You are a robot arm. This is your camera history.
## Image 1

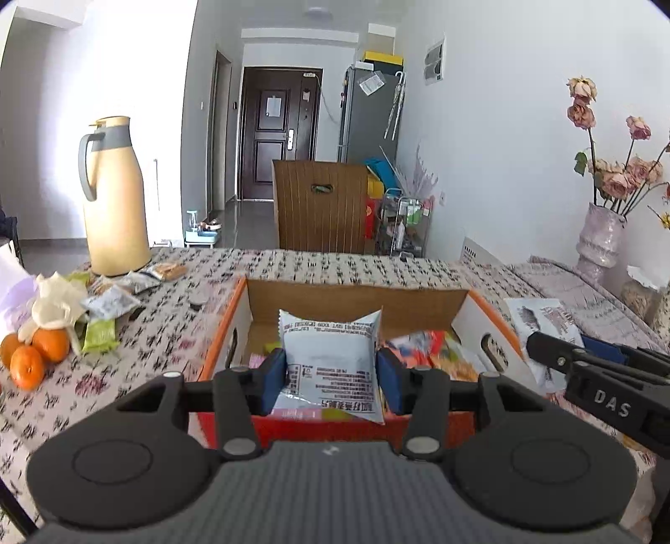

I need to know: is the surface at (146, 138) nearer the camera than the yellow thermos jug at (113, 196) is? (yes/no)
no
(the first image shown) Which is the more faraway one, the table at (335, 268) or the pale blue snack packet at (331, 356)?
table
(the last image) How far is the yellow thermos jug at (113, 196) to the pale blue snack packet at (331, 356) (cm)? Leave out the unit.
55.7
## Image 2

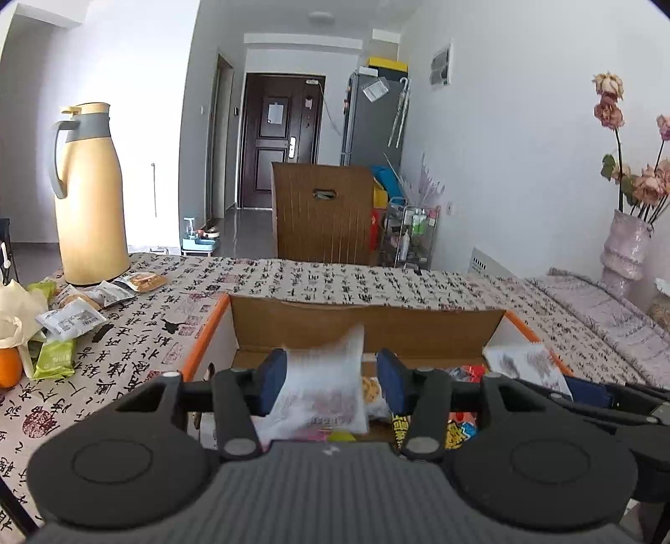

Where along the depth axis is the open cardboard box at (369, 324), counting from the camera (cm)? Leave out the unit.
33.6
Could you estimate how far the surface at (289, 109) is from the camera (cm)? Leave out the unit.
413.3
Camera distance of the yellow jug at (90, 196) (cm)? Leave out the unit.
38.4
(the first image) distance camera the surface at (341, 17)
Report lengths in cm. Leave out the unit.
289.4
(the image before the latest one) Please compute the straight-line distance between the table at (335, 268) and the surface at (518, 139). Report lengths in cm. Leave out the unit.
112.1
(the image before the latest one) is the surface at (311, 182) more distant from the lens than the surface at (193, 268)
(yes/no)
yes
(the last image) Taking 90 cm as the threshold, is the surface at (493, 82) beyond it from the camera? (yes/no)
yes
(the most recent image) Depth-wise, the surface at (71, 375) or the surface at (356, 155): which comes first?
surface at (71, 375)
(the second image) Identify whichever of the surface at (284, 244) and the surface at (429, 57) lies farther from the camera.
surface at (429, 57)
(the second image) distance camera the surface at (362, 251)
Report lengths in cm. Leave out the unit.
121.9
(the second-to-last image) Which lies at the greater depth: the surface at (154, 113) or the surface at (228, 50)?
surface at (228, 50)
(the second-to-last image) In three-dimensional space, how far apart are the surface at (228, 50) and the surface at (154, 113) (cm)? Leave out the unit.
169.2
